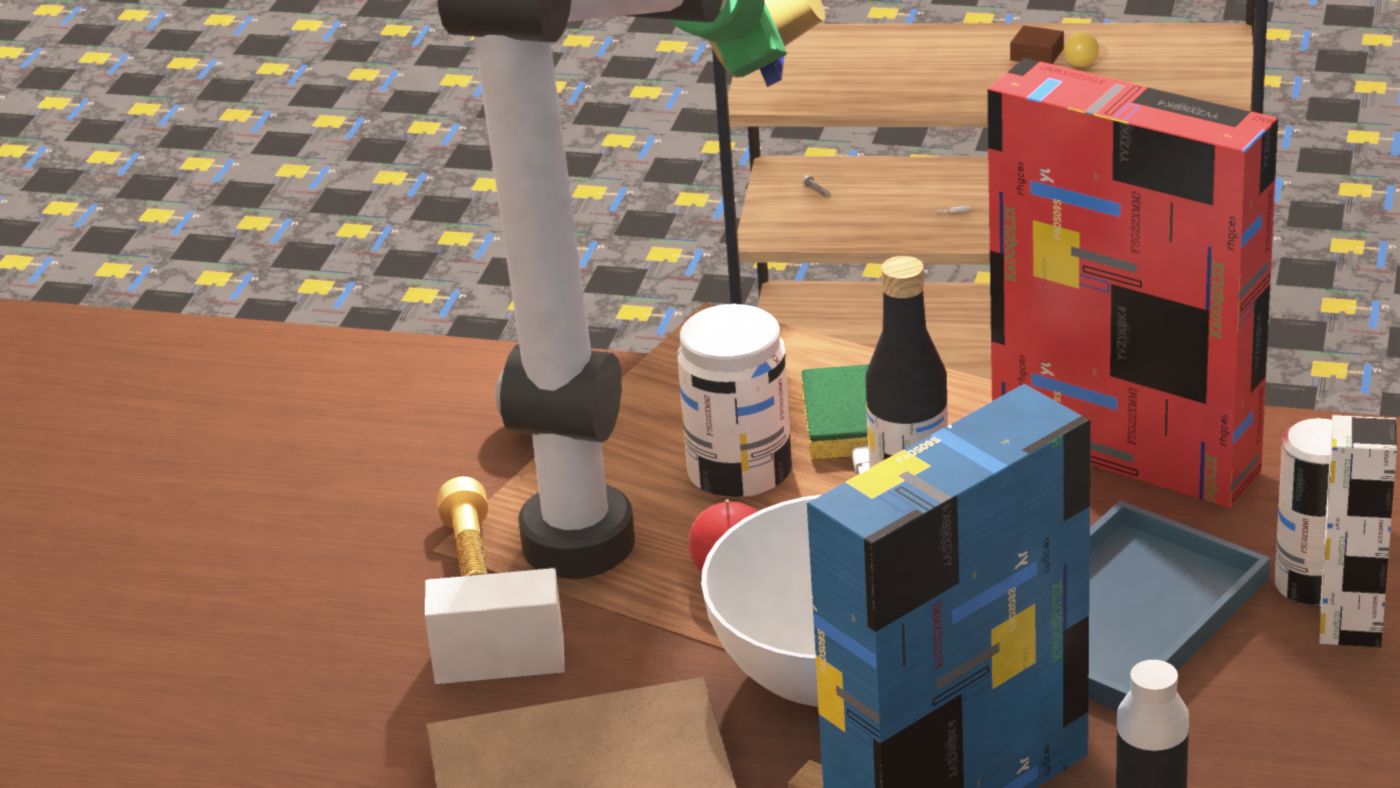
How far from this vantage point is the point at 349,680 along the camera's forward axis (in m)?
2.121

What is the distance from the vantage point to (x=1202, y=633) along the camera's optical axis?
2.082 metres

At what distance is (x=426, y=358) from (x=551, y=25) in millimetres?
587

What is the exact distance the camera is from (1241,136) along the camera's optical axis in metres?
2.065

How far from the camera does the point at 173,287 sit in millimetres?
4400

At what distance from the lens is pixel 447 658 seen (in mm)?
2098

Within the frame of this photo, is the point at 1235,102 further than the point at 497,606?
Yes

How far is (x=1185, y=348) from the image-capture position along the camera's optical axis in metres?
2.166

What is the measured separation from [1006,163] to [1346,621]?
417 millimetres

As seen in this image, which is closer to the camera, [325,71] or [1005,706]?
[1005,706]

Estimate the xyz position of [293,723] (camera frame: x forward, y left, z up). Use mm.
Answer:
(2085, 290, -235)

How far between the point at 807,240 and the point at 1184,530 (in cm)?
149.1

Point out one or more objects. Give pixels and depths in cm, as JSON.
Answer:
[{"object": "box", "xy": [1357, 530], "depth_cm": 202.1}]

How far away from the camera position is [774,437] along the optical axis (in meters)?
2.249

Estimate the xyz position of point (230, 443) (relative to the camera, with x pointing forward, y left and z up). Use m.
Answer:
(2.387, 0.383, -0.040)

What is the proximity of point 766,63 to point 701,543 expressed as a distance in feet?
1.689

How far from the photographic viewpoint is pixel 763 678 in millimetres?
2010

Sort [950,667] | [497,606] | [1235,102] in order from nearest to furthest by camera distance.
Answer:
1. [950,667]
2. [497,606]
3. [1235,102]
